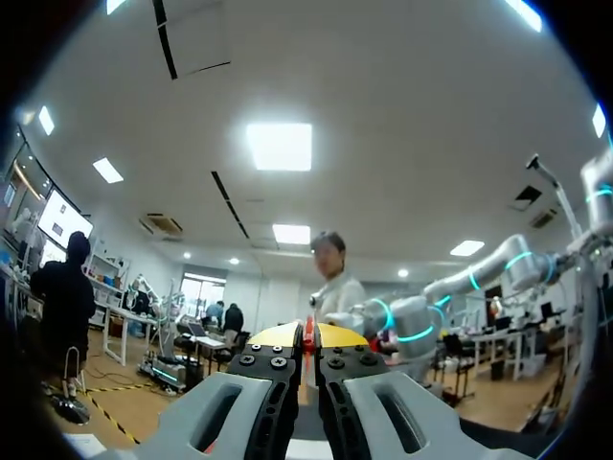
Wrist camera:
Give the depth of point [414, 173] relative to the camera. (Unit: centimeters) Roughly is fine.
201 centimeters
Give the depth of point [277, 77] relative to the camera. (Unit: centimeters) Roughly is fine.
120 centimeters
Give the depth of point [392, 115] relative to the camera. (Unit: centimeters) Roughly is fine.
143 centimeters
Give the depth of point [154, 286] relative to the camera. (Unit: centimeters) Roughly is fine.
416 centimeters
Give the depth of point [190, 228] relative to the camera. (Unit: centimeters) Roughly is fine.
346 centimeters
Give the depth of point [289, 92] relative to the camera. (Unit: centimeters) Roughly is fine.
133 centimeters
